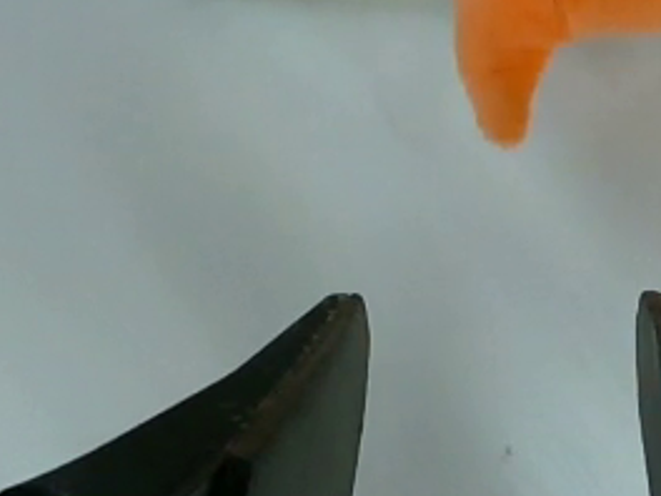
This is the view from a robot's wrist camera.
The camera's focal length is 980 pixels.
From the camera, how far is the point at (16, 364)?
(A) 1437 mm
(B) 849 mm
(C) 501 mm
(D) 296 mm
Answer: (D) 296 mm
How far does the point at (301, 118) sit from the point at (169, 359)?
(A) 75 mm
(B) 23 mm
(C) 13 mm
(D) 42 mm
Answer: (A) 75 mm
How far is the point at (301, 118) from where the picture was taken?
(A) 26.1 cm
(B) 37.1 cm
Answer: (A) 26.1 cm
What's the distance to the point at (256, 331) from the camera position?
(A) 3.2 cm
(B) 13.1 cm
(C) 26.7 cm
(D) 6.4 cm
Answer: (C) 26.7 cm
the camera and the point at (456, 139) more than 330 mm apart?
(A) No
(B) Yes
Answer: (A) No
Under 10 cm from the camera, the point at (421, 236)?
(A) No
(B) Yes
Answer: (A) No
